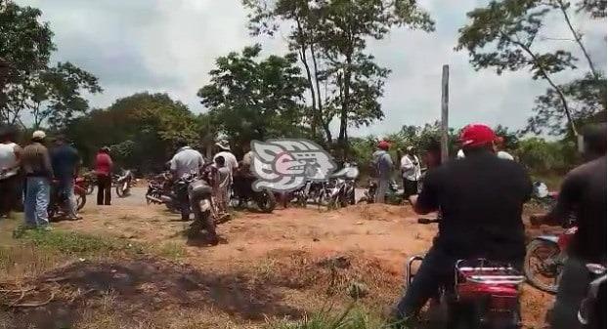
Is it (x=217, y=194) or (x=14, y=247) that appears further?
(x=217, y=194)

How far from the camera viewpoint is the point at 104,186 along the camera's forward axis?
9.62 meters

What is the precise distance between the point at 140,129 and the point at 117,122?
0.73 metres

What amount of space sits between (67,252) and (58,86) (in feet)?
5.61

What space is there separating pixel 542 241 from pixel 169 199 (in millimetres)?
5259

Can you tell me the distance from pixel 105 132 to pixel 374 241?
117 inches

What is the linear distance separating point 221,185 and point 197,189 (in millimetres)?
1754

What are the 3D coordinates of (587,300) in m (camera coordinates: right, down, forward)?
(1.04, 0.50, 2.62)

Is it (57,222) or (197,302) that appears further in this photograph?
(57,222)

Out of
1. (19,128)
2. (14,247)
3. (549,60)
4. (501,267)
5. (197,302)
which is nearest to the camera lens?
(501,267)

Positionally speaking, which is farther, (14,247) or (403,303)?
(14,247)

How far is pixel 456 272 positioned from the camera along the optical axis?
3.37m

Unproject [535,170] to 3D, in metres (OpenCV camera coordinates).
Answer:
(1.26, 0.03, 3.92)

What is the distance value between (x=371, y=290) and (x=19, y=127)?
4562mm

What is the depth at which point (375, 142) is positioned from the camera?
1084 cm

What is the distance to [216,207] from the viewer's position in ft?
27.8

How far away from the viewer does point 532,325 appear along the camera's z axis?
186 inches

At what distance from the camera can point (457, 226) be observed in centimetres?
334

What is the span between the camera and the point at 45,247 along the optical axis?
6.38 meters

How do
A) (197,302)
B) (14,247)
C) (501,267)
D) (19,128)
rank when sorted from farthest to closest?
(19,128) → (14,247) → (197,302) → (501,267)

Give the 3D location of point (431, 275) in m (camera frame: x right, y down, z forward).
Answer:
(0.63, 0.55, 3.56)

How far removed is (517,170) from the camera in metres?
3.23

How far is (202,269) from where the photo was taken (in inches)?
231
